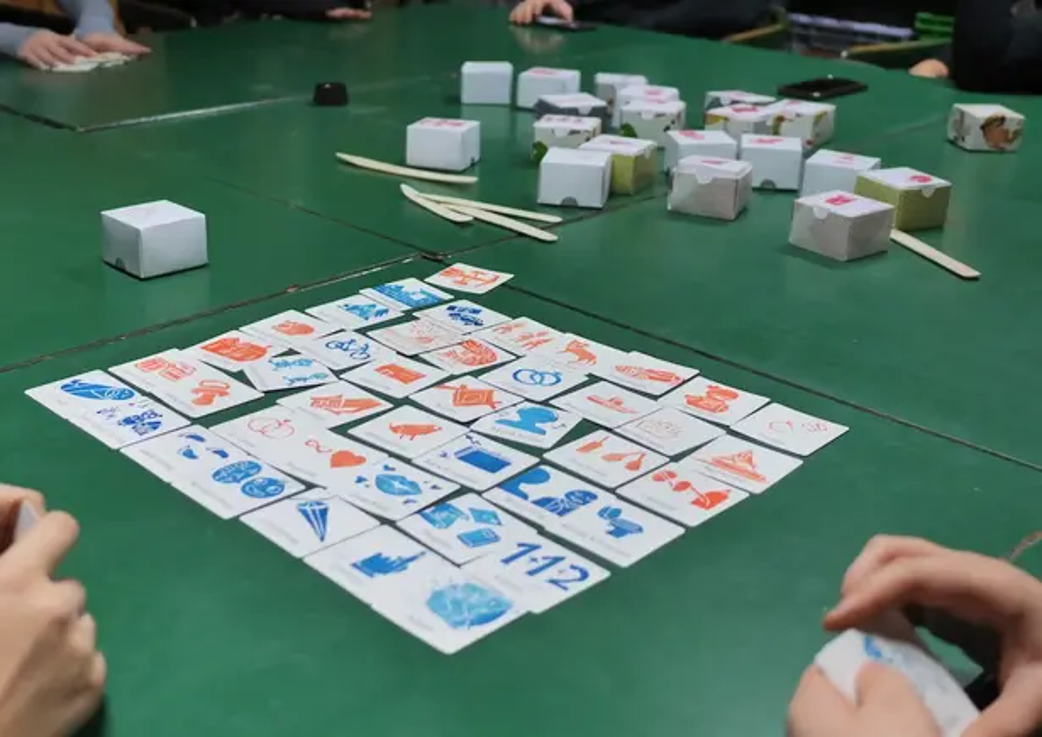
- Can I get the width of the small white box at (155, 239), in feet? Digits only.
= 0.3
